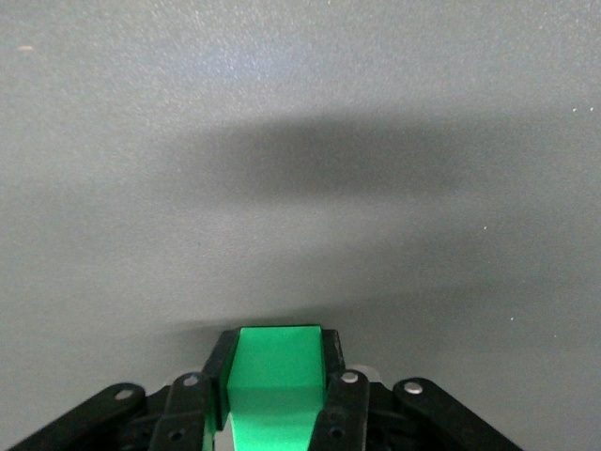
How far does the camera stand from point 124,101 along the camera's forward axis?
12.9cm

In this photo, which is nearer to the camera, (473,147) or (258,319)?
(473,147)

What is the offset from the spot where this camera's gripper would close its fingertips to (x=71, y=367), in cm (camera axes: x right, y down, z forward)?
(-9.6, 0.1, 0.1)

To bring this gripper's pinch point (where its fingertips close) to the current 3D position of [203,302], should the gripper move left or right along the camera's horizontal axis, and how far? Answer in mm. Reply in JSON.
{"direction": "left", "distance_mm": 32}

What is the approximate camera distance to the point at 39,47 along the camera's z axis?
0.402 ft

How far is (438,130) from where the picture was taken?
5.22 inches

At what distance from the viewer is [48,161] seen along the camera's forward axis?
0.443ft

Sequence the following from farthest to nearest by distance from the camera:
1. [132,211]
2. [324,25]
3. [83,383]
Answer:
[83,383] > [132,211] > [324,25]

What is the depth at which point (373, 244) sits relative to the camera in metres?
0.147

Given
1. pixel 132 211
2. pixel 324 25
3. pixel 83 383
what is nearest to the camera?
pixel 324 25

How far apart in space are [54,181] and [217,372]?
95 mm

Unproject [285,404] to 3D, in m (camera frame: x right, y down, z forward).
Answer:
(-0.007, 0.064, 0.133)

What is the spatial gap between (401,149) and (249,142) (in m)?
0.056

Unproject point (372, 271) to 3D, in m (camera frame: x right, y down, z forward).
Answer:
(0.029, 0.017, 0.151)

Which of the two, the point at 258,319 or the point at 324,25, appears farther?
the point at 258,319

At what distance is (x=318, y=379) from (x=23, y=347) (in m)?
0.135

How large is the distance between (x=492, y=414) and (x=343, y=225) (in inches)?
4.89

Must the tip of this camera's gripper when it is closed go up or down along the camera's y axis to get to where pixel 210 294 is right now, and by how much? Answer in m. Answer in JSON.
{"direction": "up", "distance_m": 0.035}

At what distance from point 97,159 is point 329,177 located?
87 mm

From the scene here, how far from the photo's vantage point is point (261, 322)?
159mm

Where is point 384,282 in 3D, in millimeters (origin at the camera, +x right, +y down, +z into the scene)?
(34, 22, 153)

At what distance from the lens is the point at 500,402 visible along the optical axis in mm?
174

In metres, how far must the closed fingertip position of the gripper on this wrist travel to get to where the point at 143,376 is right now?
0.064

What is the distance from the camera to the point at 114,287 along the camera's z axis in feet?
0.500

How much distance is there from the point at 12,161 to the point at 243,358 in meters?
0.115

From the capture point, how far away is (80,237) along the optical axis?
0.145m
